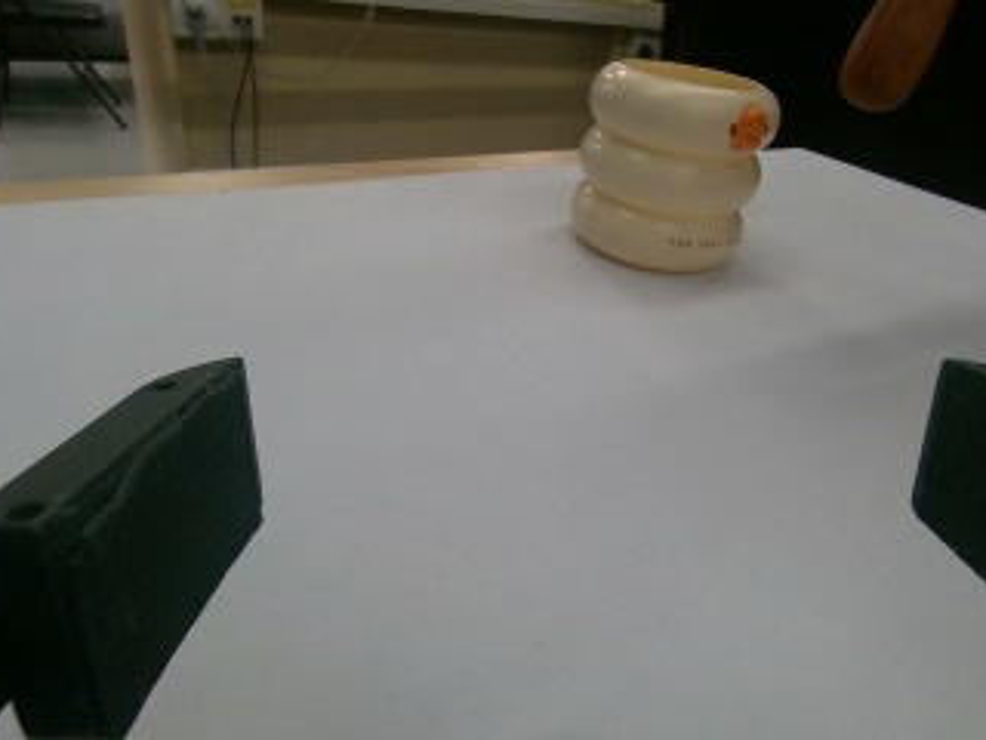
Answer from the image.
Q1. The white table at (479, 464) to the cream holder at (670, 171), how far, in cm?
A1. 20.4 centimetres

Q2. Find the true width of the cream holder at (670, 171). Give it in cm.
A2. 9.9 centimetres

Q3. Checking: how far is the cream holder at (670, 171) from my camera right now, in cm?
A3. 34.4 centimetres

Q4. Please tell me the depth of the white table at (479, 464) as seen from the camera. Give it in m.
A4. 0.221 metres

